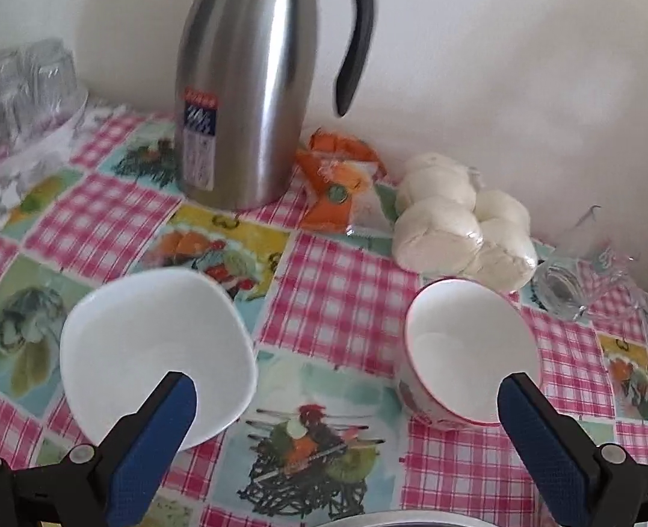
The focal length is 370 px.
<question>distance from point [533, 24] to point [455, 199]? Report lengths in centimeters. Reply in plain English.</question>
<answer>From point [533, 24] to point [455, 199] it is 24.2 cm.</answer>
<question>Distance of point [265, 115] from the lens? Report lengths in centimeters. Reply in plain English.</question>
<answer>Seen from the camera, point [265, 115] lies at a depth of 29.6 cm.</answer>
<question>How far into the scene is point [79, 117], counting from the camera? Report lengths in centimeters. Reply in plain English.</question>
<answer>Point [79, 117] lies at roughly 40.9 cm from the camera.</answer>
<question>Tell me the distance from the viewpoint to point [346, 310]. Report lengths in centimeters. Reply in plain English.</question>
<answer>Point [346, 310] appears at a camera distance of 30.8 cm.</answer>
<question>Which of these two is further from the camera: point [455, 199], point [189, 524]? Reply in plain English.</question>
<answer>Of point [455, 199] and point [189, 524], the one with the larger depth is point [455, 199].</answer>
